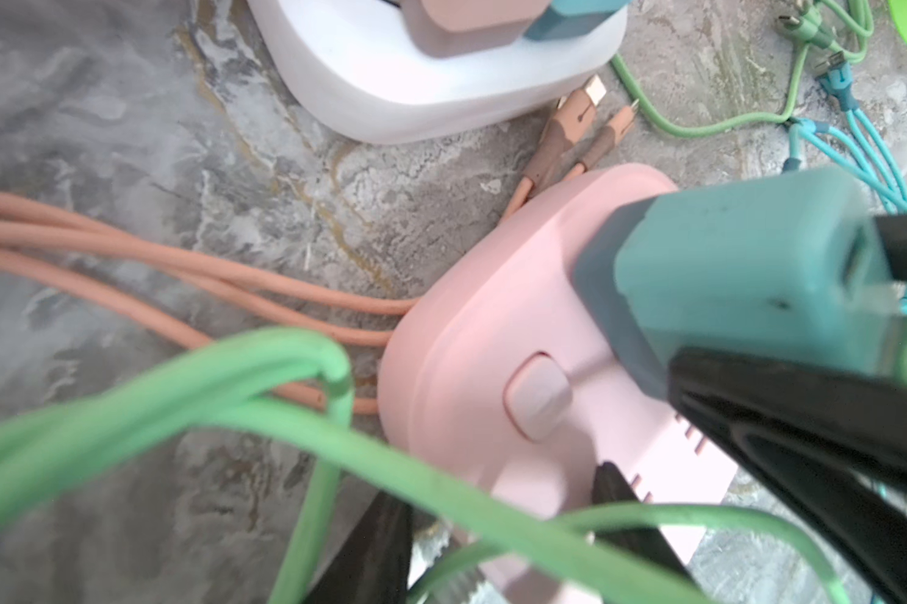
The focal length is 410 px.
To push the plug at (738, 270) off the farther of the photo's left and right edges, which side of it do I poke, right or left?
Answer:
right
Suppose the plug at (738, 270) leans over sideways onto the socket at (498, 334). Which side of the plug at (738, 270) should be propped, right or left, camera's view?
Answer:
left
